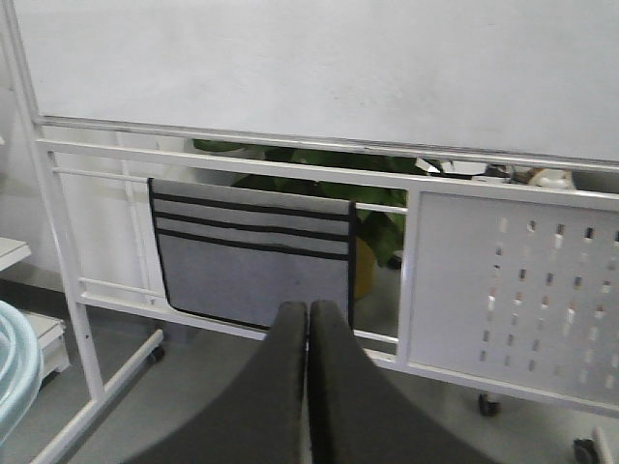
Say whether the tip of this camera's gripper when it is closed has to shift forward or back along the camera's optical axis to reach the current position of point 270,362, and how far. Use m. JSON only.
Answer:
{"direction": "back", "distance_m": 0.034}

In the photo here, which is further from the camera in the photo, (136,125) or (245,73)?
(136,125)

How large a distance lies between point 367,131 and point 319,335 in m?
0.67

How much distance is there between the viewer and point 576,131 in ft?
2.13

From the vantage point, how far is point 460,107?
0.69 m

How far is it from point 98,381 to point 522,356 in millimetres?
1014

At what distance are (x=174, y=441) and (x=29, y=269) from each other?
6.147 feet

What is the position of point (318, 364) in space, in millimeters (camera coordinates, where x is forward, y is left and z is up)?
(92, -2, -28)

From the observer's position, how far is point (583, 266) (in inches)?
28.32

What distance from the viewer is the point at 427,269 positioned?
0.81 meters

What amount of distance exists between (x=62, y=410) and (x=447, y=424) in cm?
104.1

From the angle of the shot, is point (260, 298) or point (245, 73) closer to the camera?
point (245, 73)

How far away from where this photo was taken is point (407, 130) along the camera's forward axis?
0.72 meters

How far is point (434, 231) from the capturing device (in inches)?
30.44

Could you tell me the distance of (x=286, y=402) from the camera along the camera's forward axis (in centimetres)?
7.4

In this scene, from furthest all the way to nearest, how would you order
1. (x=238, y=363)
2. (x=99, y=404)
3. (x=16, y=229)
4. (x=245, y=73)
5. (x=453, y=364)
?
(x=16, y=229)
(x=238, y=363)
(x=99, y=404)
(x=453, y=364)
(x=245, y=73)

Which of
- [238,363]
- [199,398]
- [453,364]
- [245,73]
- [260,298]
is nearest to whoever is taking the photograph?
[245,73]

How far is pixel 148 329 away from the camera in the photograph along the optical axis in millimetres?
1570

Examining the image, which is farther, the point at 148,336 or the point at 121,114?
the point at 148,336

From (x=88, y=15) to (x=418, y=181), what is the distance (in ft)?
2.03

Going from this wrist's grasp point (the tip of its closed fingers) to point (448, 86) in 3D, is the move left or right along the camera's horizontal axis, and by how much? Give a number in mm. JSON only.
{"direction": "right", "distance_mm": 200}

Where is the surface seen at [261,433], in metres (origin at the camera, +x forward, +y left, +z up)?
(0.065, 0.006, -0.029)

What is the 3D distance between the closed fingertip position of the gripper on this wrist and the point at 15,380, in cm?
24.7

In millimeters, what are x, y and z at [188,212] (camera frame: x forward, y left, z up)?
(906, 225, 10)

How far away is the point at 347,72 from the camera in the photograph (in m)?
0.72

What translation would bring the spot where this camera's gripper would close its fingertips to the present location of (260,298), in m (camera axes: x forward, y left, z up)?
(0.807, 0.090, -0.127)

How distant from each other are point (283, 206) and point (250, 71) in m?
0.23
